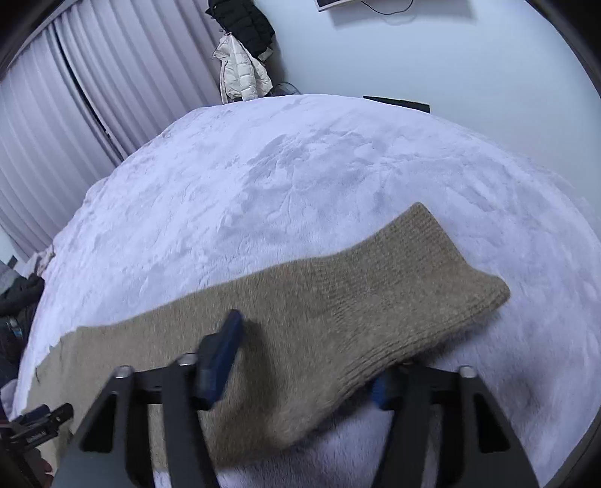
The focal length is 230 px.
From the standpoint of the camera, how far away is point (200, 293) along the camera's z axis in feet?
0.48

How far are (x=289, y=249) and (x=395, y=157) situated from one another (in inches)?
4.40

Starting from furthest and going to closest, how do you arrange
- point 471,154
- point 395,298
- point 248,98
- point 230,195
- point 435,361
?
1. point 248,98
2. point 230,195
3. point 471,154
4. point 395,298
5. point 435,361

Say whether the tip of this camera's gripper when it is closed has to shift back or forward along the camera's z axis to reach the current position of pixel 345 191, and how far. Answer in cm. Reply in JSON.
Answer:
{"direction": "forward", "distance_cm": 3.0}

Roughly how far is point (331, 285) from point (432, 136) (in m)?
0.17

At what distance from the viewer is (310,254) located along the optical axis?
0.458 ft

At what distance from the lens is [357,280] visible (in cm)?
11.5

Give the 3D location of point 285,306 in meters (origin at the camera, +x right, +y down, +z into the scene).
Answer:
(-0.005, 0.027, 0.121)

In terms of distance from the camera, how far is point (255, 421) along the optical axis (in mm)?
91

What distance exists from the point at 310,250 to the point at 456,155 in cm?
13.8

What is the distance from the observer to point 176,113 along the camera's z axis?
1.35 m

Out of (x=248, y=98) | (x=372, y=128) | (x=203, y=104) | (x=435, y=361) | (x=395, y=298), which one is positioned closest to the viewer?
(x=435, y=361)

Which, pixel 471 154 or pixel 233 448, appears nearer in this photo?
pixel 233 448

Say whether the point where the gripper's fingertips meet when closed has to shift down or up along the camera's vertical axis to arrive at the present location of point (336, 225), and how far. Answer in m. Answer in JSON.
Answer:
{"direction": "up", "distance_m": 0.056}

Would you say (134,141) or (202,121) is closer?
(202,121)

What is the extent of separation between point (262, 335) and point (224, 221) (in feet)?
0.39

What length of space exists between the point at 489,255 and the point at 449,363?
0.06m

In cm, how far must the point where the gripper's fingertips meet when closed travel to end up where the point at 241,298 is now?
3.5

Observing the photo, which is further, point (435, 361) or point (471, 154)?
point (471, 154)

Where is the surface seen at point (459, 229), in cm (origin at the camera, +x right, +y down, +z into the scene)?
(9.2, -1.5, 10.4)

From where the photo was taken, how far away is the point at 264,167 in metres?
0.22

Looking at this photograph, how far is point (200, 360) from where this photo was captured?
0.249 feet

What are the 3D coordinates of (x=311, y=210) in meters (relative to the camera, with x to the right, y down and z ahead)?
(0.012, -0.032, 0.160)

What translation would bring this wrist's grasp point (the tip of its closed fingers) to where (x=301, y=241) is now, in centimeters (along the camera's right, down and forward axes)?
(0.3, -4.6, 1.9)

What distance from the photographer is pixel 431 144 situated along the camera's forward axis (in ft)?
0.50

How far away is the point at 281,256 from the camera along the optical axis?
5.79 inches
